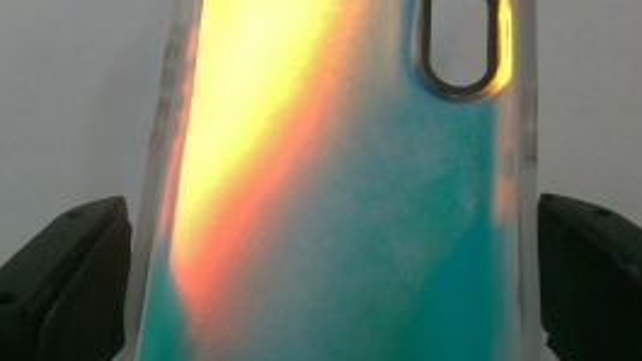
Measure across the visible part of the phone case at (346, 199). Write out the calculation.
Actual span ≈ 6.6 cm
Edge pixels: (144, 199), (534, 199)
Apparent span = 534 - 144 = 390 px
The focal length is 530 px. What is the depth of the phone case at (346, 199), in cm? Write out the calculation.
Depth = focal length × actual span / apparent span = 530 × 6.6 / 390 = 9.0 cm
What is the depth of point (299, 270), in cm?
8.6
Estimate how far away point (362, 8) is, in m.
0.097
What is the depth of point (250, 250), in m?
0.087
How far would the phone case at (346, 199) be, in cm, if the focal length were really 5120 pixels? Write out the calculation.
Depth = focal length × actual span / apparent span = 5120 × 6.6 / 390 = 86.6 cm
